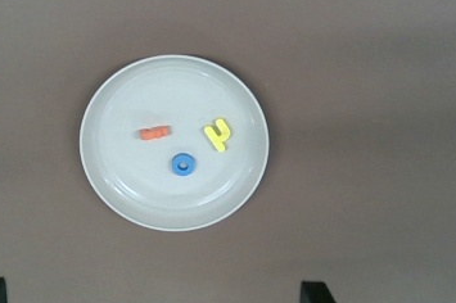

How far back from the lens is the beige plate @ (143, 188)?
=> Its depth is about 55.8 cm.
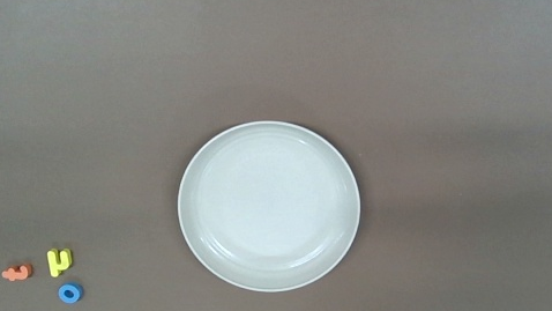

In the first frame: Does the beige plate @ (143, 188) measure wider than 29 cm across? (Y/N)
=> N
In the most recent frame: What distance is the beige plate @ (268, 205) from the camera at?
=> About 50.9 cm from the camera.
